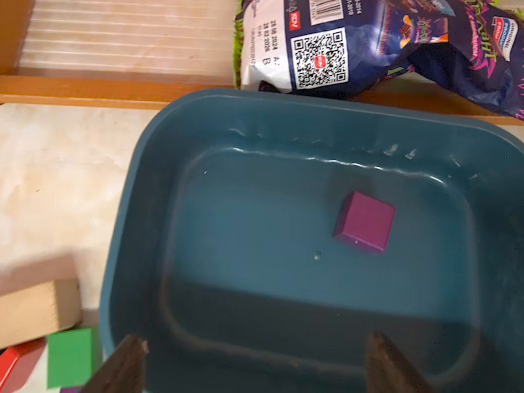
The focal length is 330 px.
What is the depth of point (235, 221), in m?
0.247
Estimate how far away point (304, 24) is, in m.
0.205
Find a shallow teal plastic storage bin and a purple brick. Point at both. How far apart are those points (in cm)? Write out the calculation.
Shallow teal plastic storage bin: at (257, 303), depth ≈ 23.2 cm
Purple brick: at (364, 224), depth ≈ 21.8 cm
Difference across the image ≈ 8.7 cm
Depth difference = 23.2 - 21.8 = 1.4 cm
Straight-line distance = √(difference across the image² + depth difference²) = √(8.7² + 1.4²) = 8.8 cm
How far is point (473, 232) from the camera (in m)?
0.239
